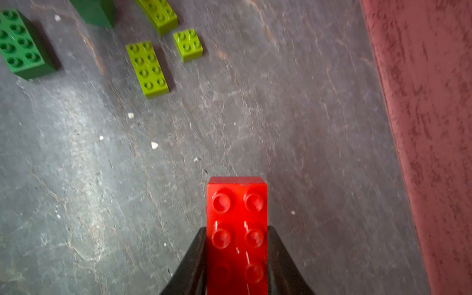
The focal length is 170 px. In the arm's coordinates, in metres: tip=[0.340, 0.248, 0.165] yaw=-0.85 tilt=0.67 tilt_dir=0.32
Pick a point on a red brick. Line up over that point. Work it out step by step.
Red brick: pixel (236, 216)
Spot straight below the gripper: (234, 238)
Gap right in the picture ~ -0.003 m
Gap up in the picture ~ 0.015 m
Picture right, in the arm's axes = (cos(yaw), sin(yaw)) = (cos(-0.85), sin(-0.85)) = (0.660, -0.751)
Picture up, in the arm's axes = (-sin(yaw), cos(yaw)) = (0.751, 0.660)
Move = gap right * picture right + gap up * picture up = -0.003 * (0.660, -0.751) + 0.015 * (0.751, 0.660) = (0.009, 0.012) m
New position = tip + move = (0.340, 0.248) + (0.009, 0.012) = (0.349, 0.260) m
Length of the move = sqrt(0.009**2 + 0.012**2) = 0.015 m
Already lined up (within 0.02 m)? 0.015 < 0.02, so yes
